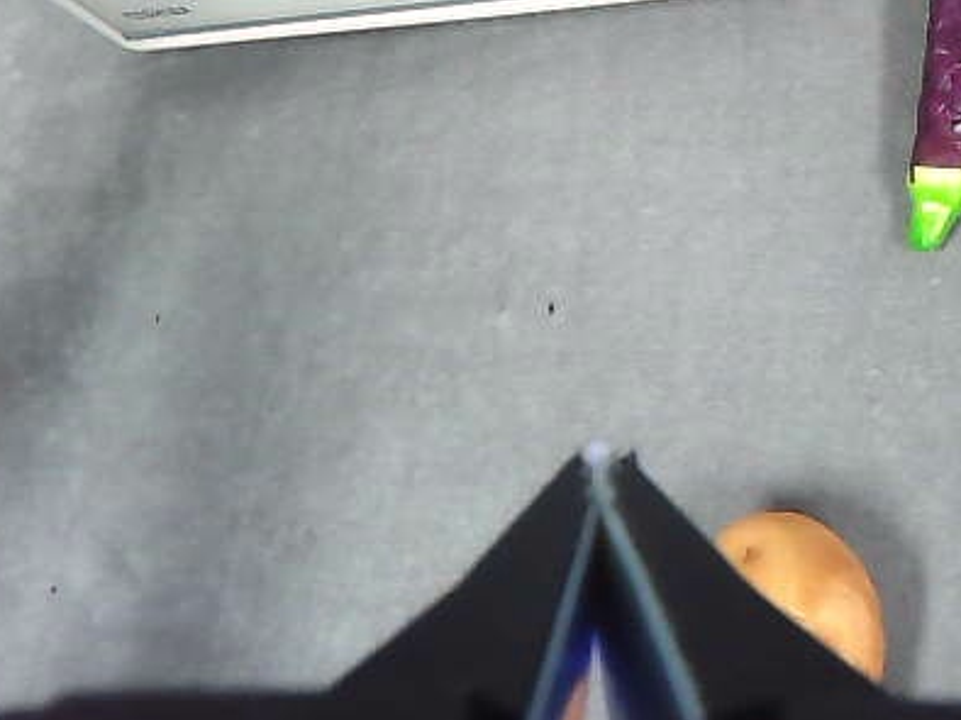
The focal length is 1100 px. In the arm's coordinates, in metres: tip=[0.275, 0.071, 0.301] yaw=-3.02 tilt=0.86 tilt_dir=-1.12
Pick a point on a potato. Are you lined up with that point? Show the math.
Potato: pixel (810, 586)
Spot straight below the gripper: (892, 672)
Gap right in the image ≈ -0.017 m
Gap up in the image ≈ 0.022 m
Image right, in the arm's axes = (cos(yaw), sin(yaw)) = (cos(-3.02), sin(-3.02)) = (-0.993, -0.121)
Image up, in the arm's axes = (-sin(yaw), cos(yaw)) = (0.121, -0.993)
Move = gap right × image right + gap up × image up = -0.017 × (-0.993, -0.121) + 0.022 × (0.121, -0.993) = (0.020, -0.020) m
Target = tip + move = (0.275, 0.071) + (0.020, -0.020) = (0.295, 0.051) m
Length of the move = √(0.020² + (-0.020)²) = 0.028 m
Lined up (within 0.02 m)? 0.028 ≥ 0.02, so no
